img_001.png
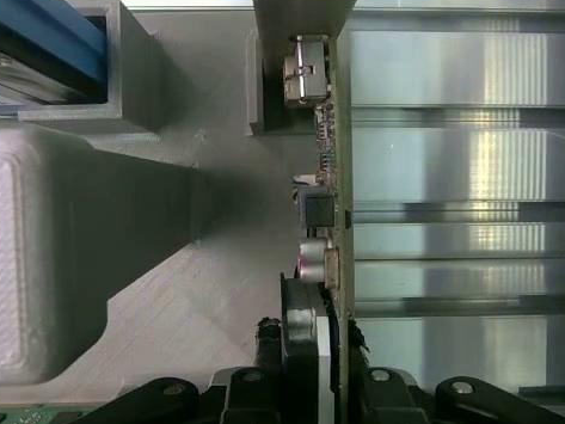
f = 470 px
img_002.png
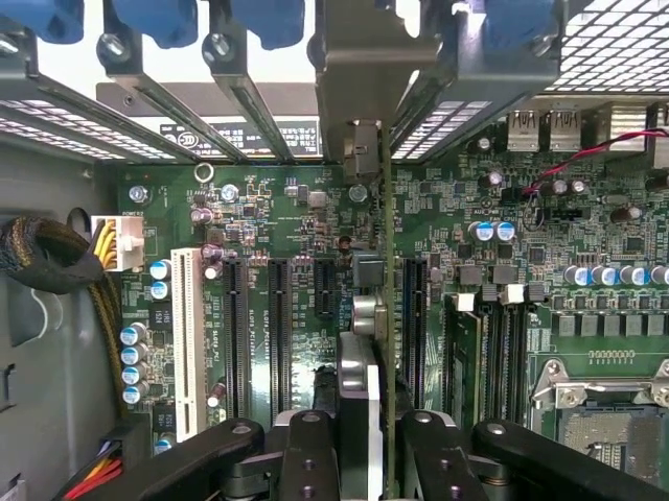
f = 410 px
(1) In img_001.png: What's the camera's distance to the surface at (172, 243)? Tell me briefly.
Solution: The depth is 139 millimetres.
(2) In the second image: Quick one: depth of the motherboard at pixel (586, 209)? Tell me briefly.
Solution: Approximately 188 millimetres.
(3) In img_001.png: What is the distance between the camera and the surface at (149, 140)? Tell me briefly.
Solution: 186 millimetres, roughly.
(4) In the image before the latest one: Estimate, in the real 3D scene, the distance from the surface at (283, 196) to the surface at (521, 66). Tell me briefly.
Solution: Looks like 112 millimetres.
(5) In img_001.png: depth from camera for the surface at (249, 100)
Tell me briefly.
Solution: 149 millimetres.
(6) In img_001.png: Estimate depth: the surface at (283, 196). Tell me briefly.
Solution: Maybe 189 millimetres.
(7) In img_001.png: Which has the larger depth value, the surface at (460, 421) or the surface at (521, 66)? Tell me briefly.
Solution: The surface at (521, 66) is further.
